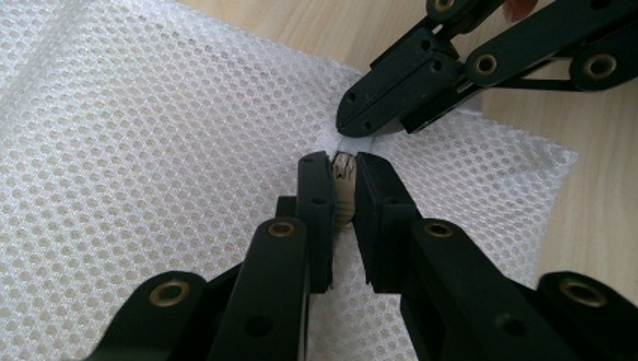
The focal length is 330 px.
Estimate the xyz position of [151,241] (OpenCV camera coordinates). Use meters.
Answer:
(-0.054, 0.020, 0.105)

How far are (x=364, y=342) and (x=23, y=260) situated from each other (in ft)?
0.359

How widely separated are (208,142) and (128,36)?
50 millimetres

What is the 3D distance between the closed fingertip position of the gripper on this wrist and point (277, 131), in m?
0.033

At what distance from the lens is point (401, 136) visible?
123mm

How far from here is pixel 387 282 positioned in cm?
7.8

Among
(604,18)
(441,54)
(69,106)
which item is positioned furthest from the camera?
(69,106)

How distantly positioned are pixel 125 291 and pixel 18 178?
0.165ft

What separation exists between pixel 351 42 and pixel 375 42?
0.035ft

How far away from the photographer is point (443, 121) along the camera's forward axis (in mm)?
124

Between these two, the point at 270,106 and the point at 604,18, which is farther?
the point at 270,106

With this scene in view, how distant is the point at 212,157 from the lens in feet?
0.379

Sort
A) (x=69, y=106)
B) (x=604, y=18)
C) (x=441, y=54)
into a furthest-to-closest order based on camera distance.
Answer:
(x=69, y=106) → (x=441, y=54) → (x=604, y=18)

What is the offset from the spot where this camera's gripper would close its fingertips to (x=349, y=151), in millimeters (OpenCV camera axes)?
(1, -13, 7)

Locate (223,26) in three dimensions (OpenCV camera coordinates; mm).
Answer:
(-37, -59, 125)

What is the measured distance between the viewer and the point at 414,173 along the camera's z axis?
0.121 metres

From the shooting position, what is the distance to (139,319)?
5.2 centimetres

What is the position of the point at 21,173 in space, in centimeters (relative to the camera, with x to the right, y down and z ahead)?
(-9.6, -0.2, 10.4)

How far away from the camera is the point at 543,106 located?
0.466 feet

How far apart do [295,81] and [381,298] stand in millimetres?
84

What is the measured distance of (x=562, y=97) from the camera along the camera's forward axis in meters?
0.144

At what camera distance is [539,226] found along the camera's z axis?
118 millimetres

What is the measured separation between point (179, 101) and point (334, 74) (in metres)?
0.059

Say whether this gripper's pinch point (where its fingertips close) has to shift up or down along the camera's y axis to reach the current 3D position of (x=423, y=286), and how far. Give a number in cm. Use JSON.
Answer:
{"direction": "down", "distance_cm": 2.0}

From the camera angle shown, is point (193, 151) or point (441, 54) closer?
point (441, 54)

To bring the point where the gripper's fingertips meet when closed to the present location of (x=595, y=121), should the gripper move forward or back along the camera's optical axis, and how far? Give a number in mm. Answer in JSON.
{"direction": "forward", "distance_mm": 32}

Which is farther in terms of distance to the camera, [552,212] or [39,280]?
[552,212]
